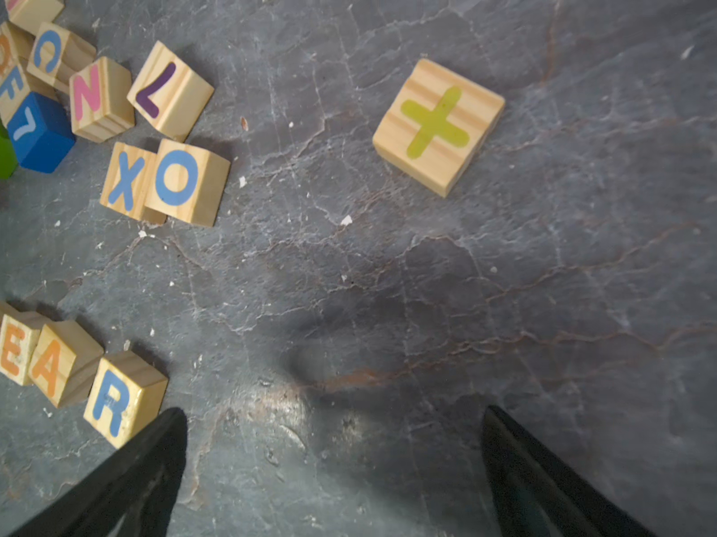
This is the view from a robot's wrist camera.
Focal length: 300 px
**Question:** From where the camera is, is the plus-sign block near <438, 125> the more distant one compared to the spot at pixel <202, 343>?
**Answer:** Nope.

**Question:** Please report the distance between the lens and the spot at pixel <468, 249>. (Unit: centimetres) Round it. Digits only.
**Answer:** 11

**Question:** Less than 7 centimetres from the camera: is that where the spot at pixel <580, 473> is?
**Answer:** Nope.

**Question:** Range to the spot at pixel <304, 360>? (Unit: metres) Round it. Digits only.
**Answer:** 0.12

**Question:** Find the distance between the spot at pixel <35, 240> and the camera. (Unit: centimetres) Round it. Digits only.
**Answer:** 17

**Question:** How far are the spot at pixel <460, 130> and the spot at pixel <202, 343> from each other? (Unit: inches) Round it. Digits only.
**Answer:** 5

